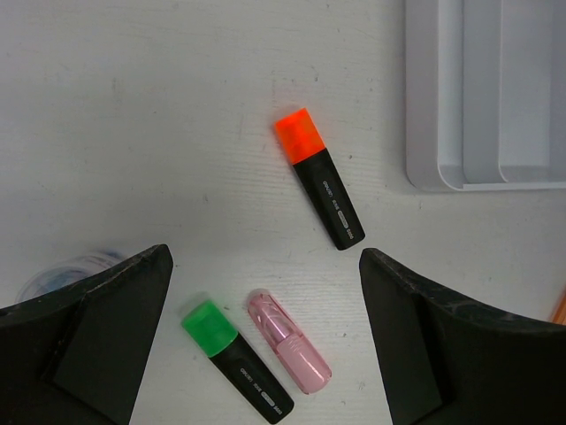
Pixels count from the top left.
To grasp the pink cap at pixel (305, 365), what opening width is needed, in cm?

2.4 centimetres

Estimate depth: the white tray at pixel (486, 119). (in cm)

25.1 centimetres

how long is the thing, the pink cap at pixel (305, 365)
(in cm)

8.7 centimetres

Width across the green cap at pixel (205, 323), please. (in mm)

34 millimetres

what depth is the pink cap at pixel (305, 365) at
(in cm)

25.2 centimetres

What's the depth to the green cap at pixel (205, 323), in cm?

23.7 centimetres

